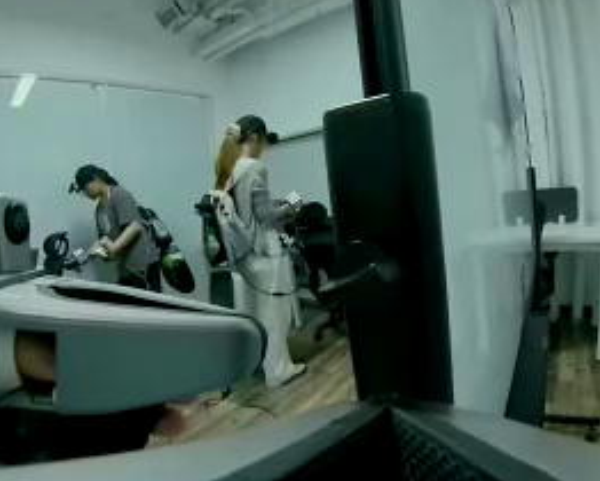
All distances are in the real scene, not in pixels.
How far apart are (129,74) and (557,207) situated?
152.77 inches

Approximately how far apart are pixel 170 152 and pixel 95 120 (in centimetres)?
77.2

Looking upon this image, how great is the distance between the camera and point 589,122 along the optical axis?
1797 mm

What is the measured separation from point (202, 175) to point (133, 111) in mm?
928

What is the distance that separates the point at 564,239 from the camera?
1590mm

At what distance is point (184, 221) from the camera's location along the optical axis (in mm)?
3527

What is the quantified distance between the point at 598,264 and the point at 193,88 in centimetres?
409.0

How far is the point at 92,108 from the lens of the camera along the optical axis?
2910 mm

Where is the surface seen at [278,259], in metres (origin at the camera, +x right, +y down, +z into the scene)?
(-0.127, 0.112, 2.018)

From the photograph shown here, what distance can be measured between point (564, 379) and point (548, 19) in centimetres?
248.0

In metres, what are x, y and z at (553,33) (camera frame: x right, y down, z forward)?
(1.757, -1.531, 1.814)

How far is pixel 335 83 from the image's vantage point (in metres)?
3.03

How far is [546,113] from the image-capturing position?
1.92 metres

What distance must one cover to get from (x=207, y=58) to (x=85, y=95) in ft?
4.50

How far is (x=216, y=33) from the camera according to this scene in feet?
11.20

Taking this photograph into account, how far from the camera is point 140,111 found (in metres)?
3.21

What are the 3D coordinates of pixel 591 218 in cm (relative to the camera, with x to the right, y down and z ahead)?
(206.2, -14.2, 190.4)

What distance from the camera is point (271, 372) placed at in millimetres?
2140
